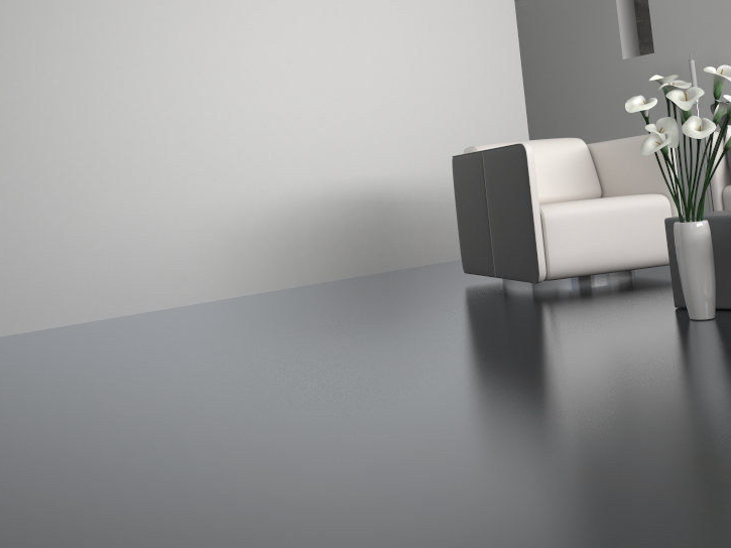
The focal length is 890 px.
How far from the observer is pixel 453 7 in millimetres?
6178

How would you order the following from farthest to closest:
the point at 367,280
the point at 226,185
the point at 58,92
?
1. the point at 367,280
2. the point at 226,185
3. the point at 58,92

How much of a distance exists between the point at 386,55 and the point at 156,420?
158 inches

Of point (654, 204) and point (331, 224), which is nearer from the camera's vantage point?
point (654, 204)

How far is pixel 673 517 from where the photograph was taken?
1.31 m

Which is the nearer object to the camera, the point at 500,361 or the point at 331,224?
the point at 500,361

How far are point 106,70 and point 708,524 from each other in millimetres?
3961

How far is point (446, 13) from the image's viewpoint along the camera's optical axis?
613 cm

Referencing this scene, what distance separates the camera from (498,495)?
1.47m

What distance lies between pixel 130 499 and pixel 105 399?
3.11 ft

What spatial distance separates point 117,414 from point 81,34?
274cm

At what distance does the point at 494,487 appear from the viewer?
1.51m

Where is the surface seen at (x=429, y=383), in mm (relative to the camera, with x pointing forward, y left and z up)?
(2333, -162, -273)

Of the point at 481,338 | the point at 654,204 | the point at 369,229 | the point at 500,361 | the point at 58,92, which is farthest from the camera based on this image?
the point at 369,229

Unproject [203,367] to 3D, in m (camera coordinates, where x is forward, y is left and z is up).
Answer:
(2.89, 0.51, -0.29)

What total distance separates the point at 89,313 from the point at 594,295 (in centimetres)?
245

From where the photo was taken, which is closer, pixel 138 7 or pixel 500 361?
pixel 500 361

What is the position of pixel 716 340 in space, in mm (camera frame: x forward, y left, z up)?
(2514, -972, -182)

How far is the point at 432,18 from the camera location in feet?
19.8

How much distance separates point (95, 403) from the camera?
2490 mm

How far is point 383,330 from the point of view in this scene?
3286 mm

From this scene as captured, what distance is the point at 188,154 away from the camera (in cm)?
483

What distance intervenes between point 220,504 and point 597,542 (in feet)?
2.07
